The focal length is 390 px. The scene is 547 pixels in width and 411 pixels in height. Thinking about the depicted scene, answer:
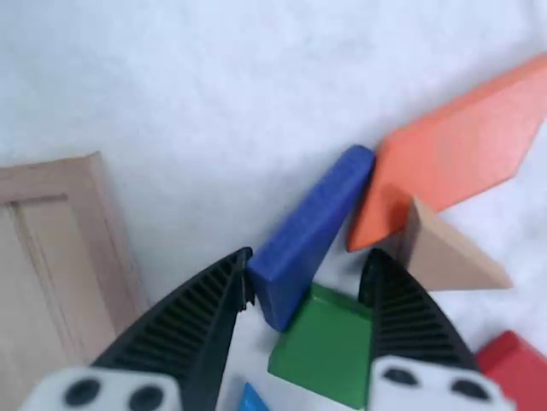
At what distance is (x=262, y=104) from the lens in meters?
0.109

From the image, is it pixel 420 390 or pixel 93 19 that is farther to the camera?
pixel 93 19

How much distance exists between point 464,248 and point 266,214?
0.057 meters

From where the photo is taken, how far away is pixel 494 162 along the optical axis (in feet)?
0.342

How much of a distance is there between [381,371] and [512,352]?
7.0 centimetres

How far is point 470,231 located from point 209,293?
3.06 inches

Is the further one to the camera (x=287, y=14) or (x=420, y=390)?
(x=287, y=14)

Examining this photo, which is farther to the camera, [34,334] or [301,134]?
[34,334]

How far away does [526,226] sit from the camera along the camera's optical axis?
0.369ft

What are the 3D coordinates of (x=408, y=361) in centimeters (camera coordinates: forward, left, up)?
(7.9, -2.8, -3.3)

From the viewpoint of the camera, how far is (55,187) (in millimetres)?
124

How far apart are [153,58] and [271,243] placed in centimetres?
6.1

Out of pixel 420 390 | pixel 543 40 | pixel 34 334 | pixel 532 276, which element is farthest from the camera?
pixel 34 334

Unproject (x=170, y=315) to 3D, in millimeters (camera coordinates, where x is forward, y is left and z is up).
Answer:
(97, 24, -29)

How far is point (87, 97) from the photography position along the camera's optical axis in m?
0.116

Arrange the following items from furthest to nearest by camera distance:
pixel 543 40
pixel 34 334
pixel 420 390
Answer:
pixel 34 334 → pixel 543 40 → pixel 420 390

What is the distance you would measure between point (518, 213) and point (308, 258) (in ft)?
0.201

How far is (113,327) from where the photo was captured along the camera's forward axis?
0.144m

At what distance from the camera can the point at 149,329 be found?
0.093m

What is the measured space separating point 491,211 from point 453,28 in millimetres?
51

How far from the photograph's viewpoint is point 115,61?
0.363 feet

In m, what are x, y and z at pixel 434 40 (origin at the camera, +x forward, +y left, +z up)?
(0.098, -0.042, 0.040)

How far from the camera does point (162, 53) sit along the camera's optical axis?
10.8 centimetres
